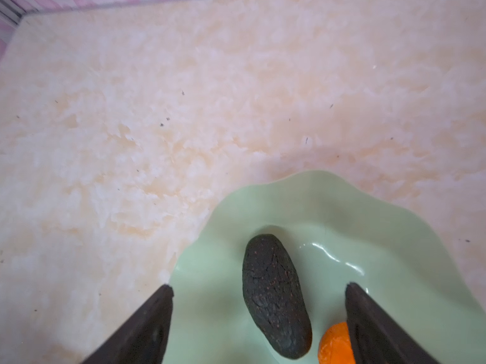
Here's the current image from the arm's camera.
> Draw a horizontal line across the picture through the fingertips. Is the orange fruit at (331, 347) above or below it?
Below
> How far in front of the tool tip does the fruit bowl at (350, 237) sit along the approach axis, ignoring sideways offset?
7.7 cm
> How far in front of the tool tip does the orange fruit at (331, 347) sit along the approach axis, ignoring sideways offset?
2.7 cm
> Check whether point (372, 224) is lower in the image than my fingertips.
No
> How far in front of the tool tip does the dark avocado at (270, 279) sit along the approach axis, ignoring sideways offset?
5.6 cm
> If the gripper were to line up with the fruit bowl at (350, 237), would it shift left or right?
Right
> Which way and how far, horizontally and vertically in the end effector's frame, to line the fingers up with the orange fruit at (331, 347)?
Right by 5.8 cm, down by 9.6 cm
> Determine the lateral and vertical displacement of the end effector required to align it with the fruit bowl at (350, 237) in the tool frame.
Right by 8.2 cm, down by 3.9 cm
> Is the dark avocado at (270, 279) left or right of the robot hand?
Right
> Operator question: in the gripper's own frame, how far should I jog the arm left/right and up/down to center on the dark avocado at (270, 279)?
Right by 1.3 cm, down by 6.0 cm
